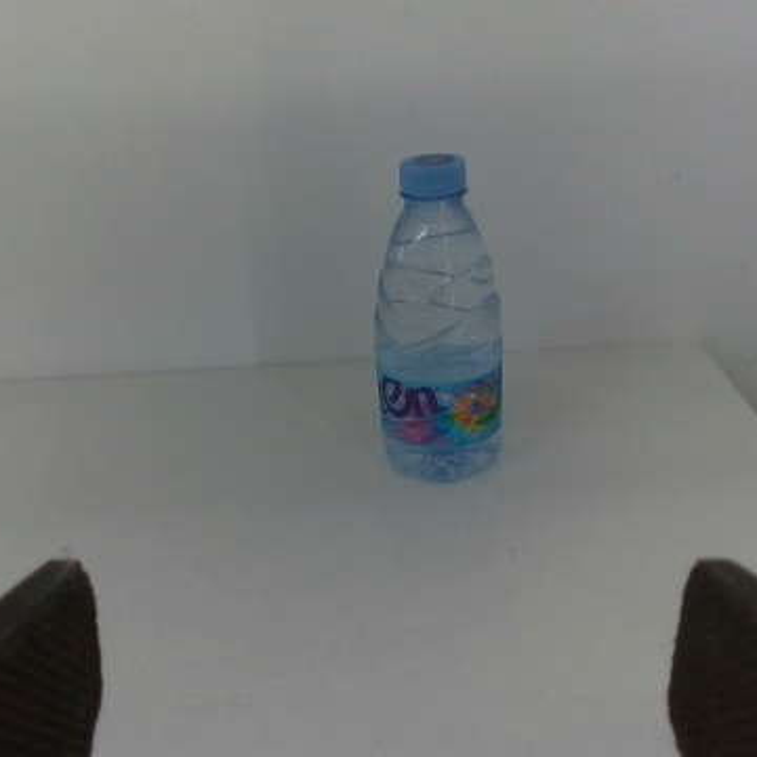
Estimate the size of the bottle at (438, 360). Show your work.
Real size ≈ 16.6 cm
Edges: (438, 154), (438, 480)
Apparent size = 480 - 154 = 326 px
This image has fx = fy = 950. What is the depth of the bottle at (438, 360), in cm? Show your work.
Depth = focal length · real size / apparent size = 950 · 16.6 / 326 = 48.4 cm
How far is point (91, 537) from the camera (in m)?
0.488
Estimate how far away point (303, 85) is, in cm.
57.8
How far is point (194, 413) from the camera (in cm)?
61.0
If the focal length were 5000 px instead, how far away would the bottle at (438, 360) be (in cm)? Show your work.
Depth = focal length · real size / apparent size = 5000 · 16.6 / 326 = 254.6 cm
